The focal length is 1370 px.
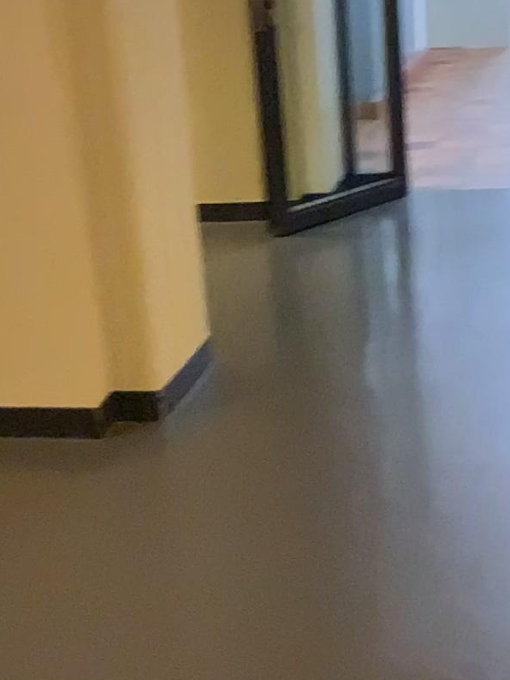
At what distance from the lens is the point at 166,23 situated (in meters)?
3.85

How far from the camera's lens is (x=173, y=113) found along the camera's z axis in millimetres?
3938

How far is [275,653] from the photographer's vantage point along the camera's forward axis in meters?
2.70

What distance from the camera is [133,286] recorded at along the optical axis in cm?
385

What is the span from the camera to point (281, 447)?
145 inches

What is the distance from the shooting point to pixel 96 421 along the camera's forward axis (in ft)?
12.8

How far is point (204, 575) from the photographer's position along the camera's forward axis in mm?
3027
